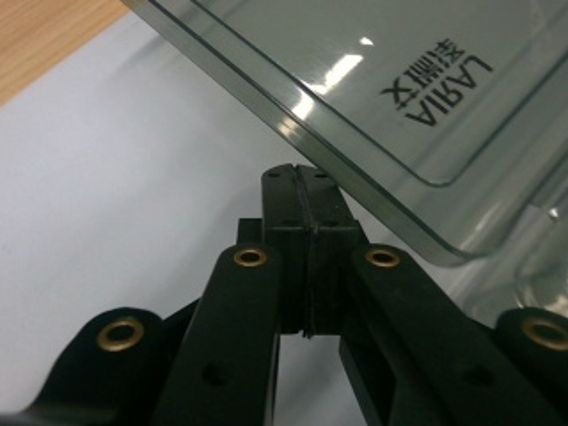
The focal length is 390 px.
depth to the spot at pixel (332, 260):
8.6 centimetres
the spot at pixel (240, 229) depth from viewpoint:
10.6 centimetres
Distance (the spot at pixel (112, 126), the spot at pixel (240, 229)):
6.0 centimetres
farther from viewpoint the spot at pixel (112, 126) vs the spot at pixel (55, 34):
The spot at pixel (55, 34)
